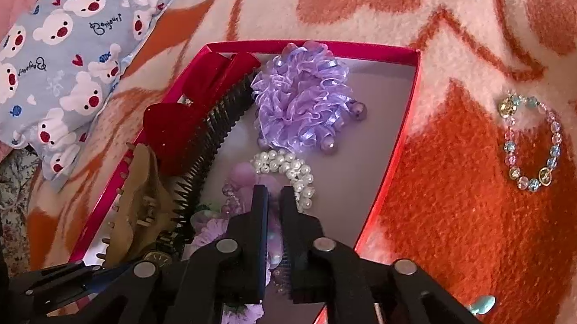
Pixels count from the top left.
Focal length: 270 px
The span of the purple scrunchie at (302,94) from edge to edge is 6 cm.
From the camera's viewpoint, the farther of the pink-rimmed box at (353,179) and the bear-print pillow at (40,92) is the bear-print pillow.
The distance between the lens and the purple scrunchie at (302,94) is 16 cm.
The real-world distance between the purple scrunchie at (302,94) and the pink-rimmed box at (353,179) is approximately 6 cm.
